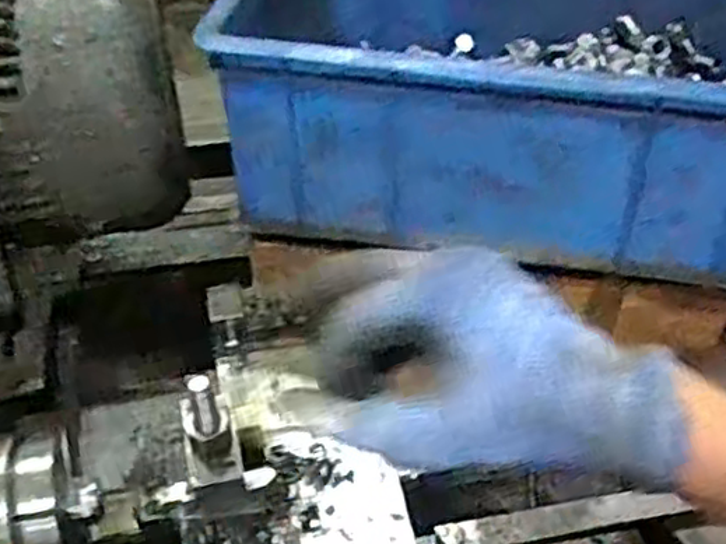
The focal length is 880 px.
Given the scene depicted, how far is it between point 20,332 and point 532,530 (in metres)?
0.43

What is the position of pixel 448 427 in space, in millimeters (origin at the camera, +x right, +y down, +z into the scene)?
(28, 51, 285)

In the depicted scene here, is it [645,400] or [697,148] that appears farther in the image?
[697,148]

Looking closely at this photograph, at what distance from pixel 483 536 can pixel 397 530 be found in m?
0.07

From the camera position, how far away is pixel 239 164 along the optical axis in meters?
0.60

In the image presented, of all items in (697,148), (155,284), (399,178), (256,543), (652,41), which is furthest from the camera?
(155,284)

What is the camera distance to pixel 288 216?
2.029 feet

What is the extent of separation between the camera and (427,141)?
1.872 feet

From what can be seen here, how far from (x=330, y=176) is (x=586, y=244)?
0.585 ft

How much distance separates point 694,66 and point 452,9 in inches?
8.56

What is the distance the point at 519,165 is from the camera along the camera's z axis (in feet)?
1.86

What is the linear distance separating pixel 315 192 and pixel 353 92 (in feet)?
0.26

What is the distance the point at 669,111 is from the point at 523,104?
0.280ft

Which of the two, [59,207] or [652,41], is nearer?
[59,207]

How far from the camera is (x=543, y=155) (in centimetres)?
55.9

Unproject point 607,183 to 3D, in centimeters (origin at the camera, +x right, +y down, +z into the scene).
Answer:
(15.8, -5.6, 56.3)

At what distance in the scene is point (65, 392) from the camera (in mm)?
781

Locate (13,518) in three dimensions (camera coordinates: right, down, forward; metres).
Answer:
(-0.153, 0.109, 0.390)

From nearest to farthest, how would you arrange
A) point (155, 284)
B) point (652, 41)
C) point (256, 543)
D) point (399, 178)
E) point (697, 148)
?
point (256, 543), point (697, 148), point (399, 178), point (652, 41), point (155, 284)

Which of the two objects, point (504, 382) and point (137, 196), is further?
point (137, 196)

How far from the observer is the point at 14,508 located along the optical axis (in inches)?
15.41

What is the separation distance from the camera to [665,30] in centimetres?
74.1

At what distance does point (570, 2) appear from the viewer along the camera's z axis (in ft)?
2.57
